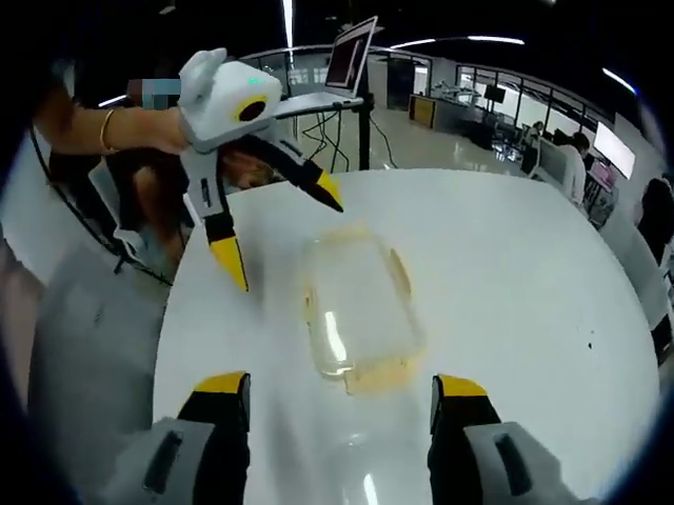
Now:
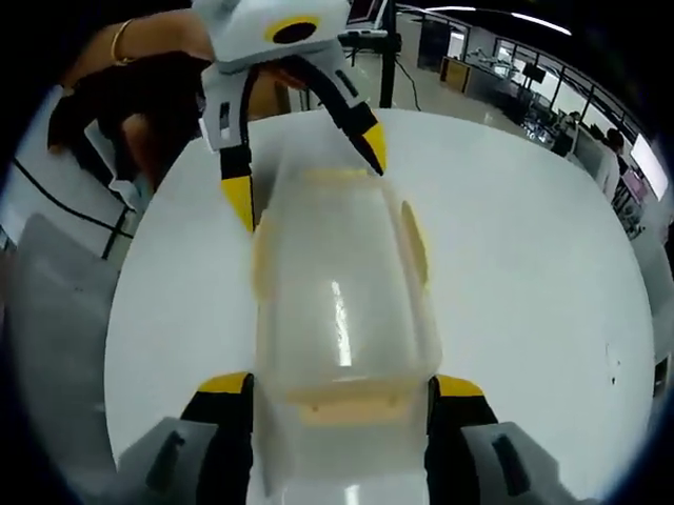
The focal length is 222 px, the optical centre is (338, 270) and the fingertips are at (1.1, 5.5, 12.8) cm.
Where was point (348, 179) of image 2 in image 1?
[347, 237]
